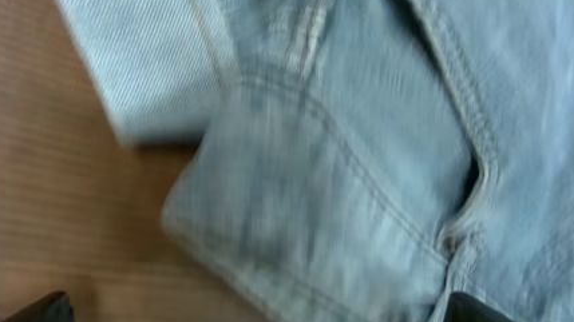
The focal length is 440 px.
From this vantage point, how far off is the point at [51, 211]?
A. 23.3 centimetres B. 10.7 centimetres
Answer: B
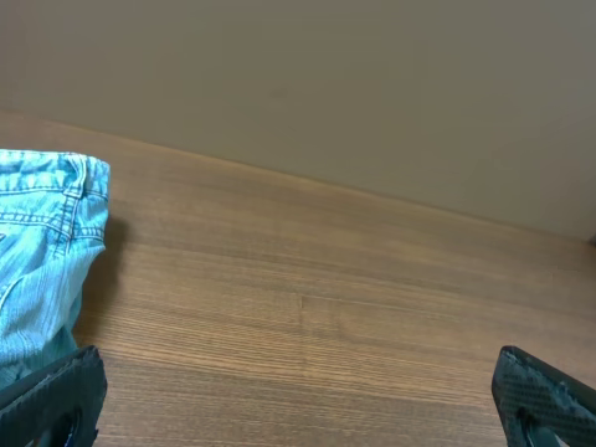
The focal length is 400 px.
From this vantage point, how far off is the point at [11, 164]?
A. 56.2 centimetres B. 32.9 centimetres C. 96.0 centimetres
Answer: B
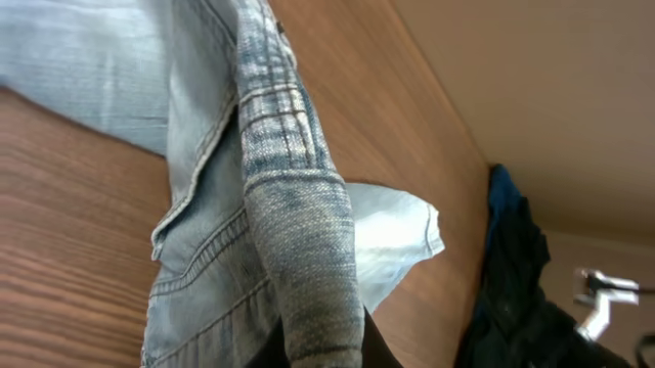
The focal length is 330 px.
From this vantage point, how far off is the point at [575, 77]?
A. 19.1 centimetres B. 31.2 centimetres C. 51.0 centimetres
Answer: C
